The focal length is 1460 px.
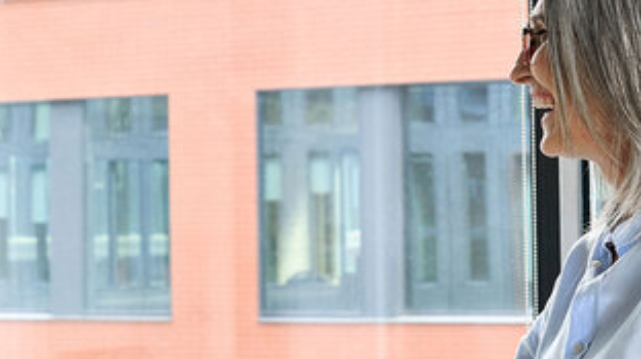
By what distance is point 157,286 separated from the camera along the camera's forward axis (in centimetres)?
337

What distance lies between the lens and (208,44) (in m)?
3.32

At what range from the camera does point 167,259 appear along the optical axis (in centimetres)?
336

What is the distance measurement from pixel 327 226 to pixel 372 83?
326mm

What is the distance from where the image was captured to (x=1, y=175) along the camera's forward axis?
3.57 m

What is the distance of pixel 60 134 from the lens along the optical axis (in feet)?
11.5

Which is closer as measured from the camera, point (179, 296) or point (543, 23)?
point (543, 23)

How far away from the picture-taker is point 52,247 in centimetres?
351

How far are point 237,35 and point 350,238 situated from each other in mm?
535

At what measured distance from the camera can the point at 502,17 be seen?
3.03 m

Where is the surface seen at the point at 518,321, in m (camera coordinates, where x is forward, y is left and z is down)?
(3.01, -0.41, 0.29)

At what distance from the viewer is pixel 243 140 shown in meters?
3.28

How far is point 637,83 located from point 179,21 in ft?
5.77

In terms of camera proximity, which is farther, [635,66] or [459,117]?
[459,117]

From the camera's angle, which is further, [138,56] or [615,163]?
[138,56]

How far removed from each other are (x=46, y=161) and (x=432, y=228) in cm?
100

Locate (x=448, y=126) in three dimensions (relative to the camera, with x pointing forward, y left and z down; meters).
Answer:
(3.07, -0.27, -0.11)

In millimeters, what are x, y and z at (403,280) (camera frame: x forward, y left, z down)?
(3118, -177, 214)

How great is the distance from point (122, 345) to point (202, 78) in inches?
26.1

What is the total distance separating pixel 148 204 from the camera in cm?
338

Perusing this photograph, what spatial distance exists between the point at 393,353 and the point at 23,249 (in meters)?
1.00
